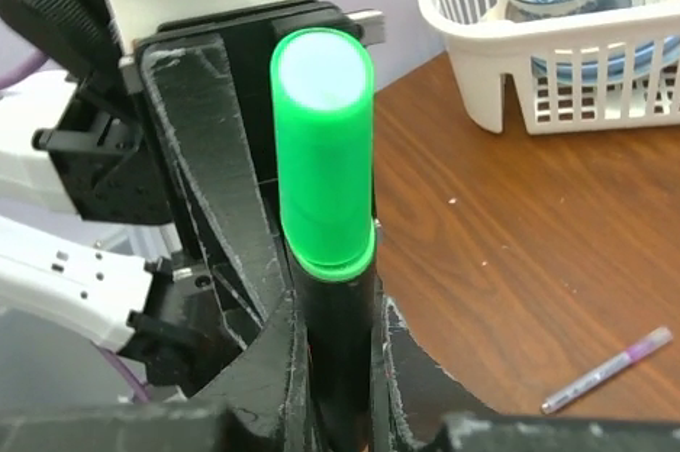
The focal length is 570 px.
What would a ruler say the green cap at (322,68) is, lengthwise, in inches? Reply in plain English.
Tip to tip, the green cap at (322,68) measures about 1.7 in.
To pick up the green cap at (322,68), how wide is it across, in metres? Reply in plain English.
The span of the green cap at (322,68) from edge to edge is 0.015 m.
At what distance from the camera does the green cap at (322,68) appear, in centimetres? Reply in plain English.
Along the camera's viewing axis, the green cap at (322,68) is 8.2 cm out.
